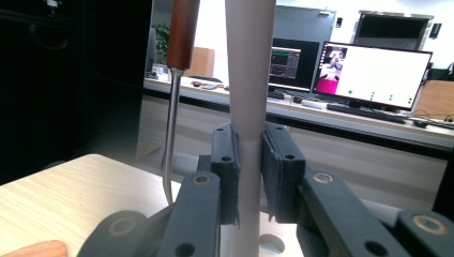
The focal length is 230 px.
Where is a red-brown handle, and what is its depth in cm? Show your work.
Pixel: (184, 12)
Edge pixels: (170, 31), (194, 35)
Span in pixels = sqrt((194 - 170)^2 + (35 - 31)^2) = 24 px
Real span ≈ 1.6 cm
Distance from the camera = focal length * real span / span in pixels = 230 * 1.6 / 24 = 15.3 cm
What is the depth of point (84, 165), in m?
0.607
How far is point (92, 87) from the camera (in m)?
1.399
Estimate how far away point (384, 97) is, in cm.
145.6
